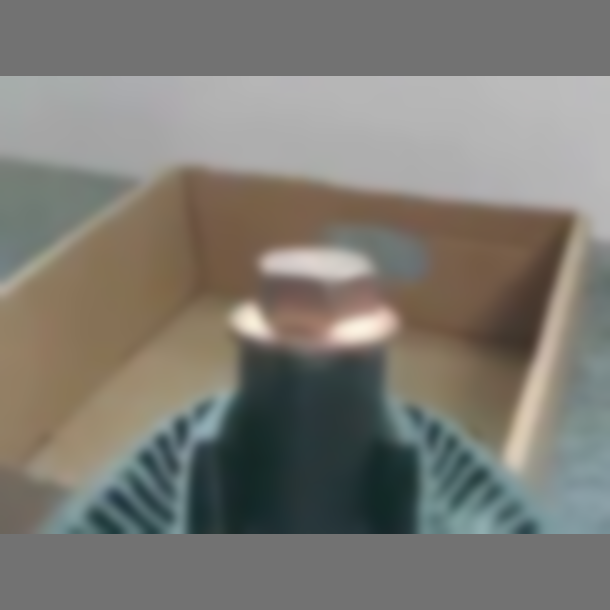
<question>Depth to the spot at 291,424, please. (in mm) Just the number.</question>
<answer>107</answer>
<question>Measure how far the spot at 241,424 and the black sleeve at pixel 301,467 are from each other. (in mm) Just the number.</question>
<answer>9</answer>
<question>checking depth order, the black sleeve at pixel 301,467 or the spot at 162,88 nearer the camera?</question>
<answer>black sleeve at pixel 301,467</answer>
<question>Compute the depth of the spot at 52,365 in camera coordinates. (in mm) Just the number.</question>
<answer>356</answer>
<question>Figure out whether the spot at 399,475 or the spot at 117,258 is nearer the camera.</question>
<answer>spot at 399,475</answer>
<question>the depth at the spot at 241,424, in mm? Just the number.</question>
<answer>111</answer>
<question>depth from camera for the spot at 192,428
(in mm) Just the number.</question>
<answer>114</answer>
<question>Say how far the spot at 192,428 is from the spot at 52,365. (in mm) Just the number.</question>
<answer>256</answer>
